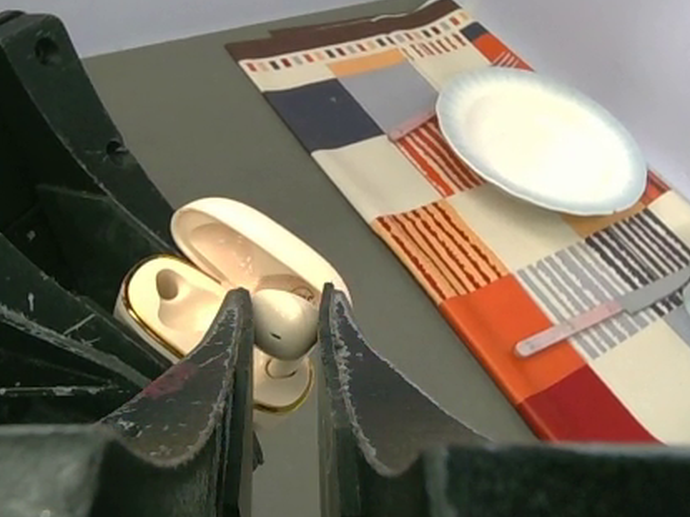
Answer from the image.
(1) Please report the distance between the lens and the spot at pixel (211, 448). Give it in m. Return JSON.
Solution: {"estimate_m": 0.068}
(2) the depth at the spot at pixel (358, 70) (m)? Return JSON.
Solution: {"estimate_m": 0.692}
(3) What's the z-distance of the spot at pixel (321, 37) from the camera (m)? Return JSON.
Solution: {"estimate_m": 0.718}
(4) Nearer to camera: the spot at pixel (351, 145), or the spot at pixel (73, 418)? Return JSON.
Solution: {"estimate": "spot at pixel (73, 418)"}
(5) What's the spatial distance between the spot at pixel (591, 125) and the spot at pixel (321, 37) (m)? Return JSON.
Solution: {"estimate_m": 0.303}
